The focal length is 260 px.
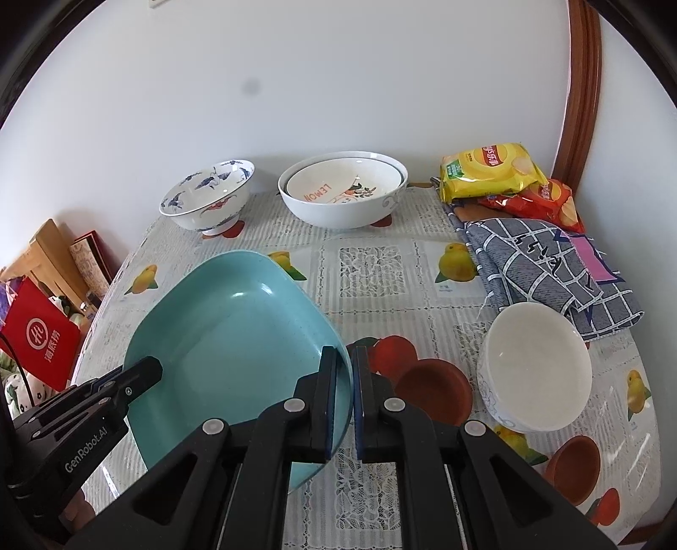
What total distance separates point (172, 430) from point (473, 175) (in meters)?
0.468

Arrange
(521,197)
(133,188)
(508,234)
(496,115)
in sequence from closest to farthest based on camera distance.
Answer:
(508,234)
(521,197)
(496,115)
(133,188)

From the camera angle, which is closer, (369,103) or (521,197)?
(521,197)

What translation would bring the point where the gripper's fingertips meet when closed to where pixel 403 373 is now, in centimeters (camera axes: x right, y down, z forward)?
(4.9, 3.5, 7.9)

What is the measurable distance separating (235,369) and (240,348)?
1.3cm

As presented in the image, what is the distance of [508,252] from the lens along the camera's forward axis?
0.249m

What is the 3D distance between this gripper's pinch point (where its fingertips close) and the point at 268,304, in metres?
0.062

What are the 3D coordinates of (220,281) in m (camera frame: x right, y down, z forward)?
(-0.083, -0.005, 0.162)

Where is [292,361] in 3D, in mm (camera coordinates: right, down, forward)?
(-29, 41, 139)

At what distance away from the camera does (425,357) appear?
0.244 meters

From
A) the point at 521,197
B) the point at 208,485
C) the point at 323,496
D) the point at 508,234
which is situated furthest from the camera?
the point at 521,197

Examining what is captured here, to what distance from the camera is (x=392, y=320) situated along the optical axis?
0.901 ft

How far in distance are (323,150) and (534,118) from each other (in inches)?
18.49

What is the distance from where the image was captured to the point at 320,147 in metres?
0.440

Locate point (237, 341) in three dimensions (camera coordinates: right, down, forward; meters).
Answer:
(-0.065, 0.032, 0.147)

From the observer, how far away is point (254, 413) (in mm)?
126

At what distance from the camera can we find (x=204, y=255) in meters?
0.374

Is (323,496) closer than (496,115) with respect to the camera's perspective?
Yes

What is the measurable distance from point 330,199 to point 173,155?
1.195 feet

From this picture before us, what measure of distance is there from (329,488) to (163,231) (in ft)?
1.773

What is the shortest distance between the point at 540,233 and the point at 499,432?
0.267m

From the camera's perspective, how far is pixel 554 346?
0.622ft

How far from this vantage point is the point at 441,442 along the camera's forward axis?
0.204 feet

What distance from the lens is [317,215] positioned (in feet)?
1.083

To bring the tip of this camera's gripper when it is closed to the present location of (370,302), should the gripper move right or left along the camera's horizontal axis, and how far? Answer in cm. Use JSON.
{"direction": "right", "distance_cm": 2.8}

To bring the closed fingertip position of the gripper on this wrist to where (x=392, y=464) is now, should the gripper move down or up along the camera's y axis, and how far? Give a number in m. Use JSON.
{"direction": "down", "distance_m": 0.112}

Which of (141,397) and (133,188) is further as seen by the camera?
(133,188)
